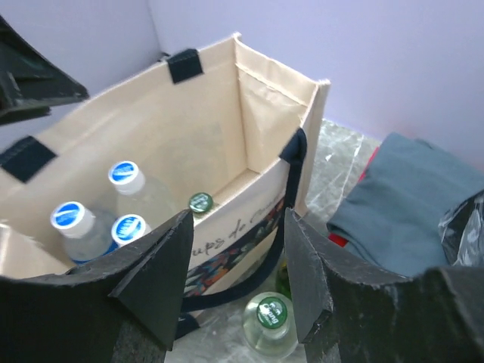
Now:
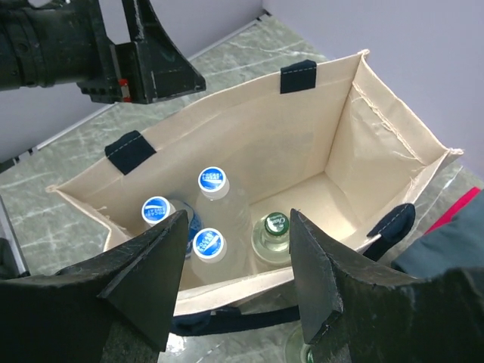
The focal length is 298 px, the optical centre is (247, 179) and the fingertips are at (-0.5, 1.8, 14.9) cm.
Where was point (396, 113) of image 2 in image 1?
[274, 72]
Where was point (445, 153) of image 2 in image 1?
[316, 87]
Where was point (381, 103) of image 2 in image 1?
[261, 70]
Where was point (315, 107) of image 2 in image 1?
[212, 94]
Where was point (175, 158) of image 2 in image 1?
[80, 161]
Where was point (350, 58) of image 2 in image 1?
[225, 42]
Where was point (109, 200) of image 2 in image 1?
[10, 211]
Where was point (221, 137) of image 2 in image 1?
[127, 137]
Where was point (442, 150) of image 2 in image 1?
[314, 85]
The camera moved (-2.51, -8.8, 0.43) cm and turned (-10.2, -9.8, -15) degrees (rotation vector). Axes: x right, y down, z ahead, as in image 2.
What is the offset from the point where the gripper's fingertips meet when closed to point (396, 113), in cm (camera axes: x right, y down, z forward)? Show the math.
In image 1: (274, 72)
Lens distortion: small
Corrected for the turn = (274, 72) rotated by (10.2, 9.8, 15) degrees = (369, 21)
Parallax in y = 21 - 113 = -92 px
Pixels from centre = 21 - 179 = -158 px
Depth = (focal length × move down - pixels from centre × move ahead) / parallax = (298 × (-8.8) - (-158) × 0.43) / (-92) = (-2622.4 - (-67.94)) / (-92) = -2554.46 / (-92) = 27.8 cm
Right of the camera ≈ 14.1 cm
Down from the camera ≈ -6.3 cm
From the fingertips = (right, down, depth) - fingertips = (14.1, -6.3, 27.8) - (-0.5, 1.8, 14.9) = (14.6, -8.1, 12.9) cm
Would the fingertips close on that exact spot? no
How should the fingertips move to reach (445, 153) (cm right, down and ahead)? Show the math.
In image 1: (316, 87)
Lens distortion: small
Corrected for the turn = (316, 87) rotated by (10.2, 9.8, 15) degrees = (412, 49)
Parallax in y = 49 - 153 = -104 px
Pixels from centre = 49 - 179 = -130 px
Depth = (focal length × move down - pixels from centre × move ahead) / parallax = (298 × (-8.8) - (-130) × 0.43) / (-104) = (-2622.4 - (-55.9)) / (-104) = -2566.5 / (-104) = 24.7 cm
Right of the camera ≈ 16.6 cm
Down from the camera ≈ -2.2 cm
From the fingertips = (right, down, depth) - fingertips = (16.6, -2.2, 24.7) - (-0.5, 1.8, 14.9) = (17.1, -4.0, 9.8) cm
Would the fingertips close on that exact spot? no
